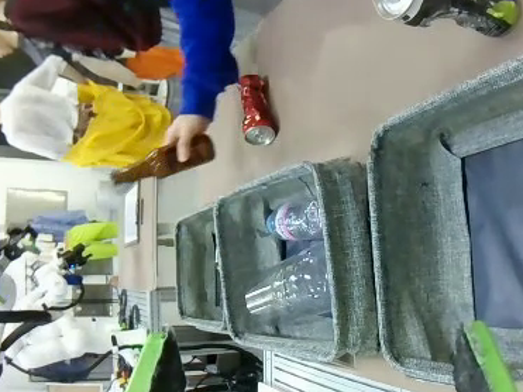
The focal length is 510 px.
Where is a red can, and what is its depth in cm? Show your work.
Location: (261, 129)
Endpoints: (256, 74), (261, 145)
Size in the image = √((261 - 256)² + (145 - 74)²) = 71 px
Actual size ≈ 12.6 cm
Distance = focal length · actual size / size in the image = 510 · 12.6 / 71 = 90.5 cm
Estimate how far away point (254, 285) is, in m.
0.777
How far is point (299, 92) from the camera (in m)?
0.780
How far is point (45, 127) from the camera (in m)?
2.244
